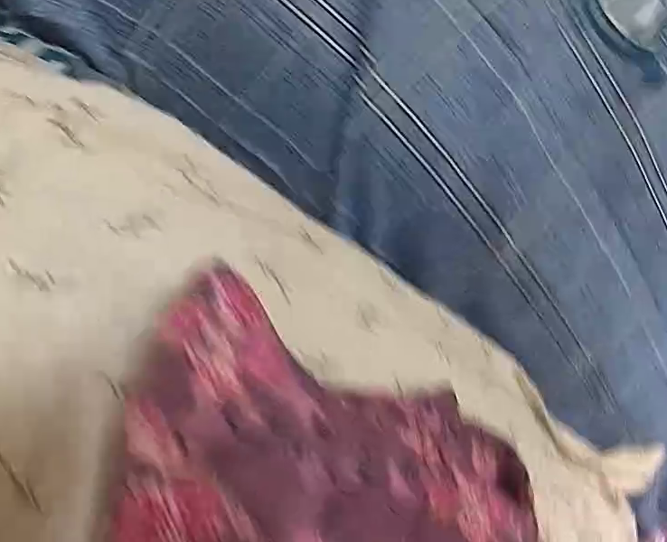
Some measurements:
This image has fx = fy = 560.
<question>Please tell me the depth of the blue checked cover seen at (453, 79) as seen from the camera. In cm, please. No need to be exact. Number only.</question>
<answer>39</answer>
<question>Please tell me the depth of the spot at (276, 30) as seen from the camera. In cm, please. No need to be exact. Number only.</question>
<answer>34</answer>
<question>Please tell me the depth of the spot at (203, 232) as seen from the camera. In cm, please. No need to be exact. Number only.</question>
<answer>25</answer>
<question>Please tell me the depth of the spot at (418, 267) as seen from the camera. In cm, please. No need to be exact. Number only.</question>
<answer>44</answer>
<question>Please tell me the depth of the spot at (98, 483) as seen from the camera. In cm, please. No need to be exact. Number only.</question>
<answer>16</answer>
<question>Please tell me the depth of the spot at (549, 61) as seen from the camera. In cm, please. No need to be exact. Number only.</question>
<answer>40</answer>
